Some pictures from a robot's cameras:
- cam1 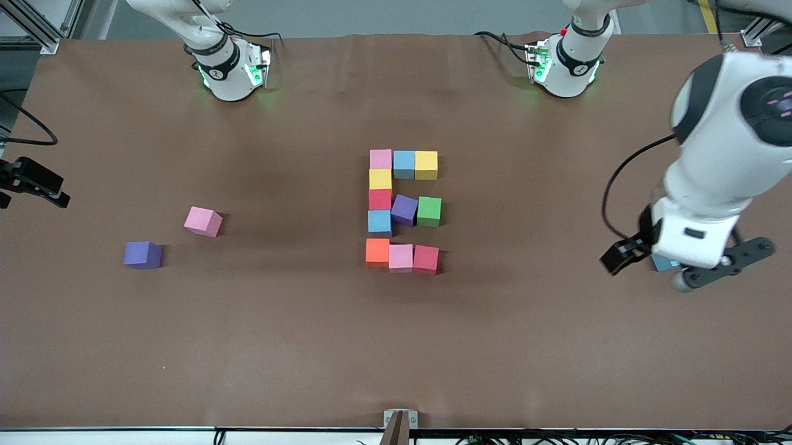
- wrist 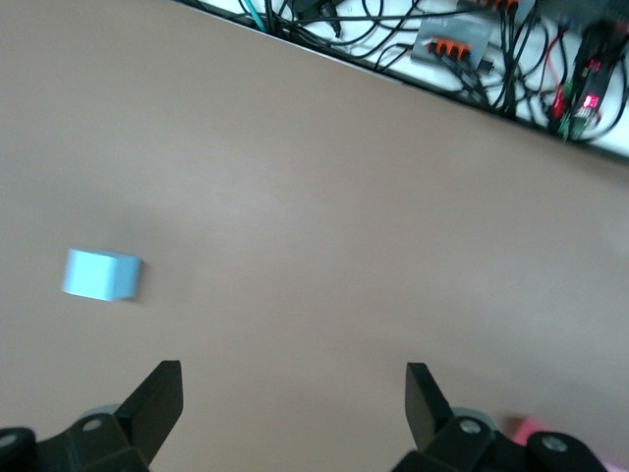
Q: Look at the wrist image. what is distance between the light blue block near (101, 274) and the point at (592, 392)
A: As the crow flies, the light blue block near (101, 274) to the point at (592, 392) is 27 inches.
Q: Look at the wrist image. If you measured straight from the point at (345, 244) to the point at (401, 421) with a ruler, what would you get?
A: As the crow flies, the point at (345, 244) to the point at (401, 421) is 10 inches.
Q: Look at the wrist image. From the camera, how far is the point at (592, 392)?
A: Measured from the camera, the point at (592, 392) is 20 inches away.
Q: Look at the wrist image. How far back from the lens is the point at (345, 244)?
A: The estimated depth of the point at (345, 244) from the camera is 21 inches.
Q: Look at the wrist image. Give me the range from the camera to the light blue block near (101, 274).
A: The light blue block near (101, 274) has a depth from the camera of 20 inches.
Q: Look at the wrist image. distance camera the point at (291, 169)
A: As far as I can tell, the point at (291, 169) is 22 inches from the camera.
